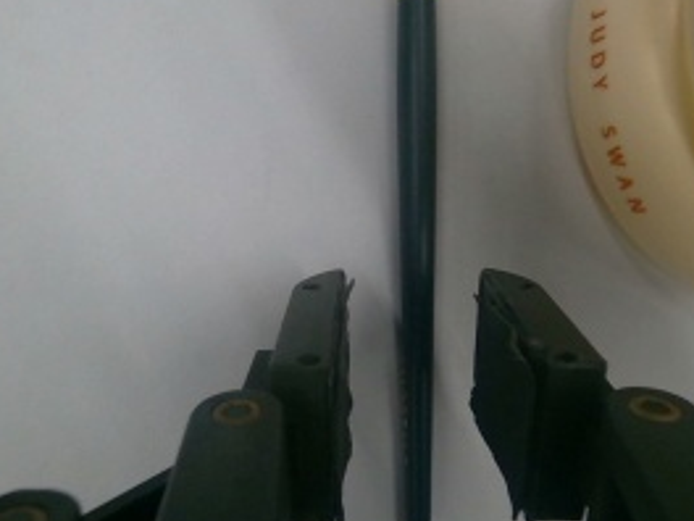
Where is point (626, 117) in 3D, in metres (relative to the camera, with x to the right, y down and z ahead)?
(0.048, -0.025, 0.097)

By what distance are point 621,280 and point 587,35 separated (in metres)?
0.053

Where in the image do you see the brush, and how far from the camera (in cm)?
(414,267), 11.4 cm

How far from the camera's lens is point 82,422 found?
4.34 inches

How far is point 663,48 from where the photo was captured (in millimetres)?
88

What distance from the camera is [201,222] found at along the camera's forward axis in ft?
0.367

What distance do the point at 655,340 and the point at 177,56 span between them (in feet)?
0.389

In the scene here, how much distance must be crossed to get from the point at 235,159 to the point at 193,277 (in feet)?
0.080

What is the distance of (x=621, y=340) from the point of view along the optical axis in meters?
0.126

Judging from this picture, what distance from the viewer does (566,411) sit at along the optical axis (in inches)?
2.83

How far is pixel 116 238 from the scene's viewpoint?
0.110 meters

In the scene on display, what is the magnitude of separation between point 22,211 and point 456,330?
8.8cm

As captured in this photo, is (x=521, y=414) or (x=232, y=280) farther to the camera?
(x=232, y=280)

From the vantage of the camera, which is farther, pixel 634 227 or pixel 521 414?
pixel 634 227

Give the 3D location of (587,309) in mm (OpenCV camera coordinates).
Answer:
(53, 11, 124)

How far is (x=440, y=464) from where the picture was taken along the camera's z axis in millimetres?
121

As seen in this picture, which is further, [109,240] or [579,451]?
[109,240]

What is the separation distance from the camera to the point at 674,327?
0.128 metres
